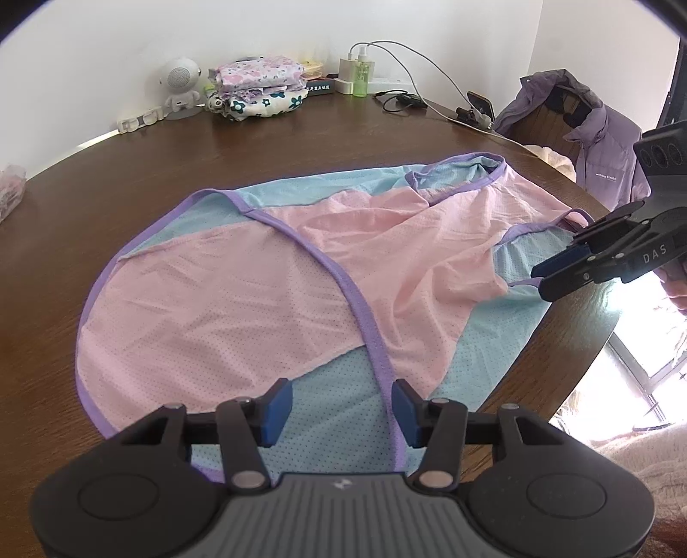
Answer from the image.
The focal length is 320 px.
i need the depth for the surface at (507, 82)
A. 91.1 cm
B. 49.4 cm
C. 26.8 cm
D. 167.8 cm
A
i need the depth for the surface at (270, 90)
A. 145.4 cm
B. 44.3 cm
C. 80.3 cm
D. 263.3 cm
B
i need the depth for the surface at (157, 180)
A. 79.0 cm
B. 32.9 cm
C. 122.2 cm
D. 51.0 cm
B
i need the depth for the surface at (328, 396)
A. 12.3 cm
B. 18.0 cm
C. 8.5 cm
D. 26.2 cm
B
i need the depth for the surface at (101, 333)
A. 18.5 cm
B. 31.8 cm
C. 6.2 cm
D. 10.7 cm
A
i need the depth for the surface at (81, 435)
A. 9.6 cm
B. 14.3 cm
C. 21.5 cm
B
